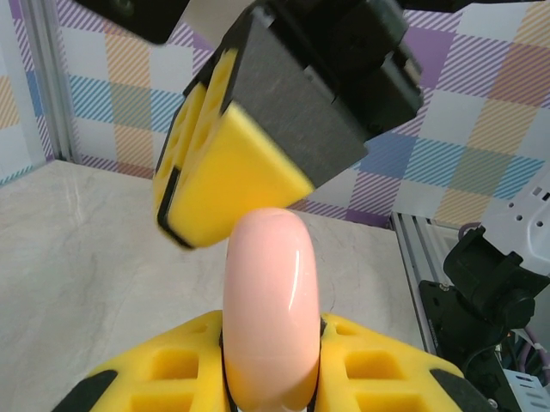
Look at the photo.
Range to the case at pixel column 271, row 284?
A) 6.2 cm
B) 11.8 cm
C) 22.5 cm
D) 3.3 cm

A

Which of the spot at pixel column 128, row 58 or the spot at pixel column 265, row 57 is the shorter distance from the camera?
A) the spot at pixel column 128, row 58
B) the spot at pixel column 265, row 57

B

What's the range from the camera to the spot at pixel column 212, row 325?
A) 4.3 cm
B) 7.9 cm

B

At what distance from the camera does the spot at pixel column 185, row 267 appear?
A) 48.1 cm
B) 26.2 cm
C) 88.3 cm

A

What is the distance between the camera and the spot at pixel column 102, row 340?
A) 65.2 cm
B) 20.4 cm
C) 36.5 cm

C

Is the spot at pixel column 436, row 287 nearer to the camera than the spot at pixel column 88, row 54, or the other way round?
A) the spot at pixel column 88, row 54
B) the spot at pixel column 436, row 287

B

